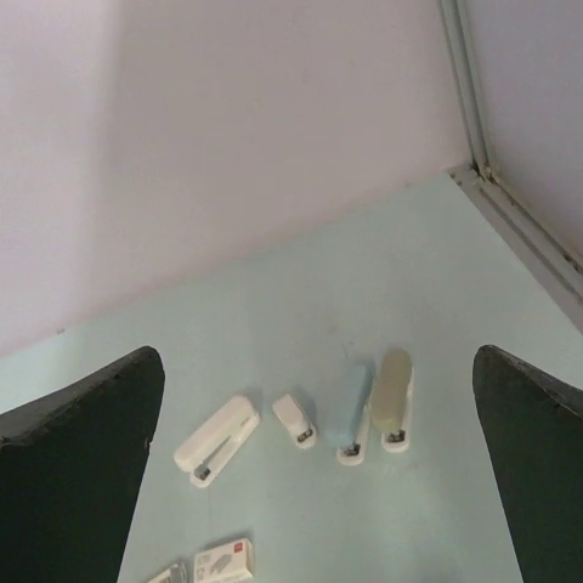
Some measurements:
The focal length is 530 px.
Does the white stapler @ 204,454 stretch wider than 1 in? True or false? True.
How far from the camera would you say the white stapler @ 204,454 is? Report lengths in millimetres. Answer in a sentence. The depth of the white stapler @ 204,454 is 560 mm.
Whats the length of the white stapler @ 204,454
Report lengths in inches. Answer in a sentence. At its longest, the white stapler @ 204,454 measures roughly 3.8 in.
